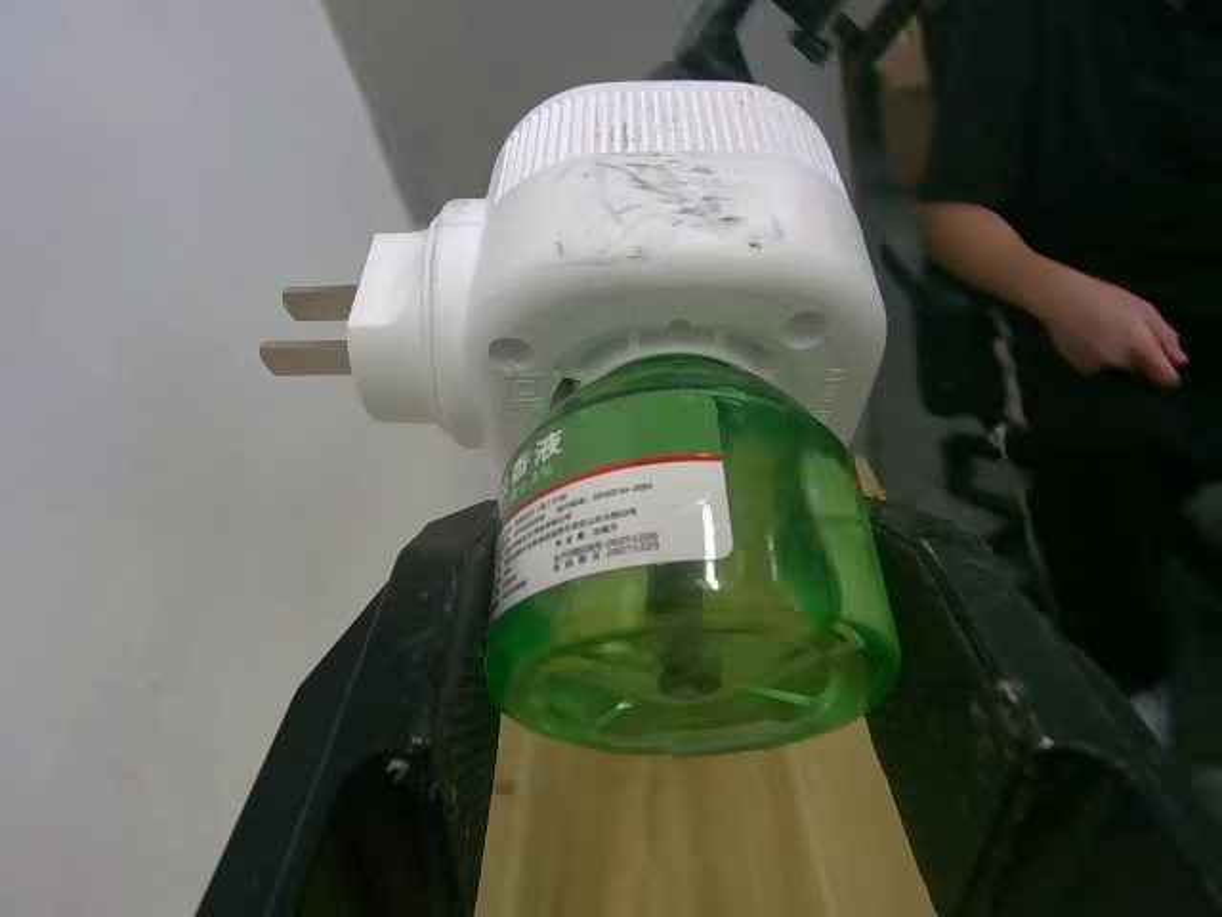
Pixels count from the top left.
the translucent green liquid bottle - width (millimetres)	37
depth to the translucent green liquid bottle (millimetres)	63
